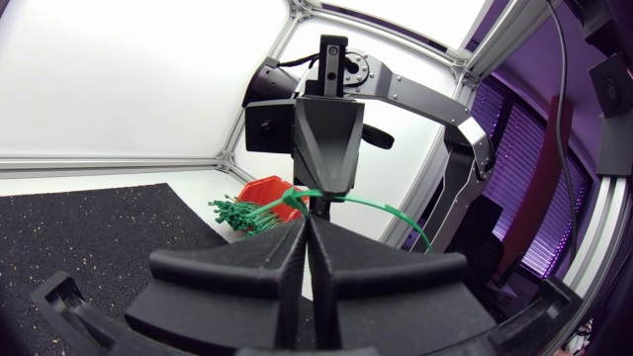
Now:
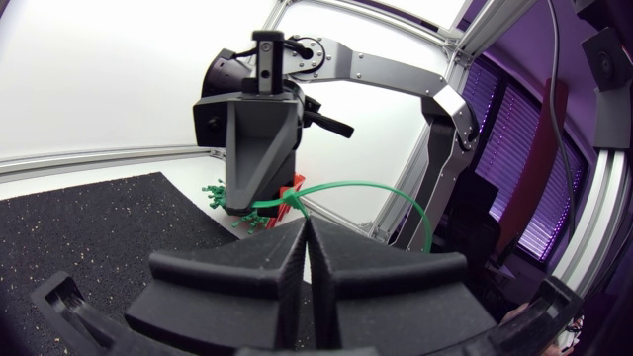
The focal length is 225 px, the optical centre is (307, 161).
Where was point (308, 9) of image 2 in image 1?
[319, 27]
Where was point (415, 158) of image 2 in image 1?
[421, 179]
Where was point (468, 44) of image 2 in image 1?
[476, 65]
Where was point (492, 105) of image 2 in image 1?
[497, 124]
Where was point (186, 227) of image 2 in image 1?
[191, 241]
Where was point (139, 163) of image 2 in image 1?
[145, 173]
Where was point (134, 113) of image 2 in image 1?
[142, 122]
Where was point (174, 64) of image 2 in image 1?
[185, 76]
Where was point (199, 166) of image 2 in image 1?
[205, 179]
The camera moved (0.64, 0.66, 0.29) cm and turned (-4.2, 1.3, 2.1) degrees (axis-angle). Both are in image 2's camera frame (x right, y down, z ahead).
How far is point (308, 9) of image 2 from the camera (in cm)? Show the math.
Match in image 1: (319, 27)
Lens distortion: too large to triangulate
Estimated depth ~ 76.3 cm
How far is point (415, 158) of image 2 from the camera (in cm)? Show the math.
Match in image 1: (421, 179)
Lens distortion: too large to triangulate
Estimated depth ~ 67.1 cm
